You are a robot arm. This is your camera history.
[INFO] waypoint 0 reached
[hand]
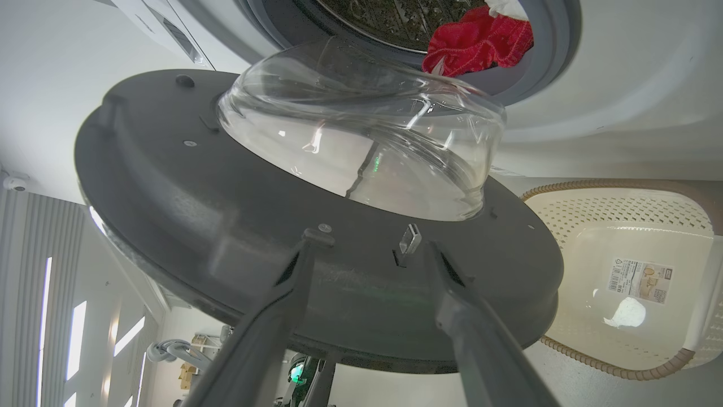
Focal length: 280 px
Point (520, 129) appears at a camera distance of 380 millimeters.
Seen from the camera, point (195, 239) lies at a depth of 154 millimeters.
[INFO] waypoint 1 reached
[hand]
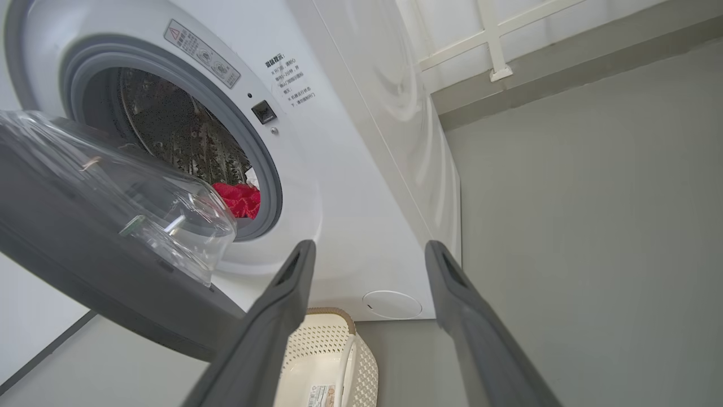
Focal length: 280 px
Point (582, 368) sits 380 millimeters from the camera.
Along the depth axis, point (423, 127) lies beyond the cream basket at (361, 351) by 70 millimeters.
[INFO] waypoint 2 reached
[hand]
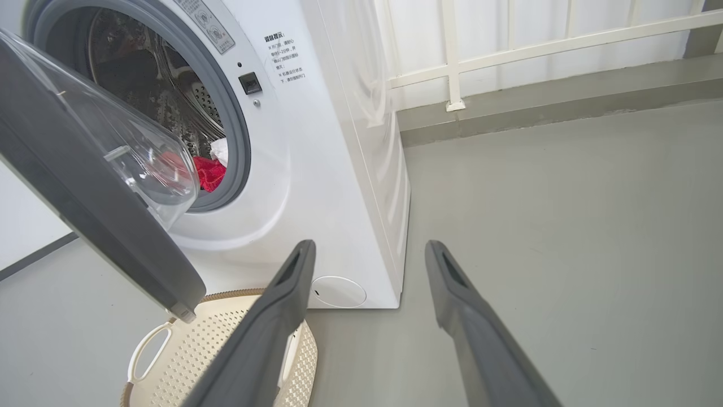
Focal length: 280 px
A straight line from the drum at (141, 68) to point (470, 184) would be 898 millimeters long.
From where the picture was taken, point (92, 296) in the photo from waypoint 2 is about 950 millimeters away.
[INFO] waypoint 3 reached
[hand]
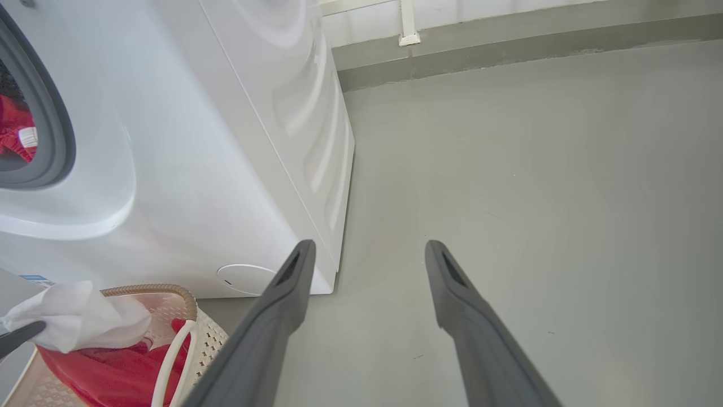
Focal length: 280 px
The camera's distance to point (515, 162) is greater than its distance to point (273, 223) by 280 millimeters.
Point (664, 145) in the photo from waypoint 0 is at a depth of 286 millimeters.
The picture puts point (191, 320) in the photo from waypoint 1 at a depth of 217 millimeters.
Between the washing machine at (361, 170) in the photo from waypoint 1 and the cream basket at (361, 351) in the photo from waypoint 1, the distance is 308 millimeters.
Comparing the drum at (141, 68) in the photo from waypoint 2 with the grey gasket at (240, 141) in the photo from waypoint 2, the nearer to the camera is the grey gasket.
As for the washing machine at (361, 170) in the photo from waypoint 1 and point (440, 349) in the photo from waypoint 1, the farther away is point (440, 349) in the photo from waypoint 1.
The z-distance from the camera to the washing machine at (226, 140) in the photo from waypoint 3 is 233 millimeters.
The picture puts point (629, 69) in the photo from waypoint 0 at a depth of 209 millimeters.
